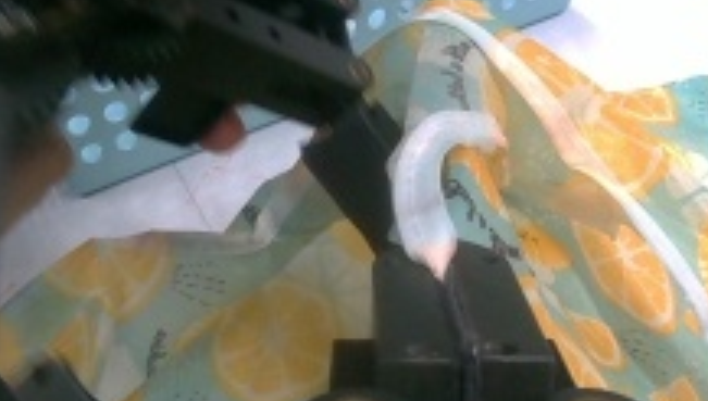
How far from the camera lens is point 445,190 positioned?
0.134 m

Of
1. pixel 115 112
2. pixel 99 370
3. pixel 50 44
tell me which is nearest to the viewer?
pixel 50 44

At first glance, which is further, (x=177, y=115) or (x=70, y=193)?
(x=70, y=193)

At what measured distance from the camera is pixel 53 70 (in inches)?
5.24

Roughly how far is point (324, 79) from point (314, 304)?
10.2cm

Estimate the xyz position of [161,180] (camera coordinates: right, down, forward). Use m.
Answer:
(-0.083, -0.008, 0.312)

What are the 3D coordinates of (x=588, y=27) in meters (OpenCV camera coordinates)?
(0.121, -0.088, 0.370)

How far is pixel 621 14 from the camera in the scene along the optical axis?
378 millimetres

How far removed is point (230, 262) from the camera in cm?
24.3

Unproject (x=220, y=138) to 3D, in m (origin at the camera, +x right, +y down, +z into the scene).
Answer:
(-0.032, -0.015, 0.176)

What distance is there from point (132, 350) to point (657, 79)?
0.265m

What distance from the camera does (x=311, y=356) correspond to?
24.0 cm

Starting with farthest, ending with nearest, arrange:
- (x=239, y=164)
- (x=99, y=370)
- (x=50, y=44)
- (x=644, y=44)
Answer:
(x=644, y=44)
(x=239, y=164)
(x=99, y=370)
(x=50, y=44)

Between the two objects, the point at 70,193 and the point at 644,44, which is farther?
the point at 644,44

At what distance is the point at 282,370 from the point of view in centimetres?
24.1

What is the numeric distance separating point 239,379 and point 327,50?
0.124 meters

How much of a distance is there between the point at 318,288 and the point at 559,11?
21.9 cm

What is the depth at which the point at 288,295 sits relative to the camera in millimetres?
249

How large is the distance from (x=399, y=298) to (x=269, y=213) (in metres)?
0.150

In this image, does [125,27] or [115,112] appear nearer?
[125,27]

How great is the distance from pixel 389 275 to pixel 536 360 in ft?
0.102

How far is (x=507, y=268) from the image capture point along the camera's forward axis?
0.108m

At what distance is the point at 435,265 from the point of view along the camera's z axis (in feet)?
0.360
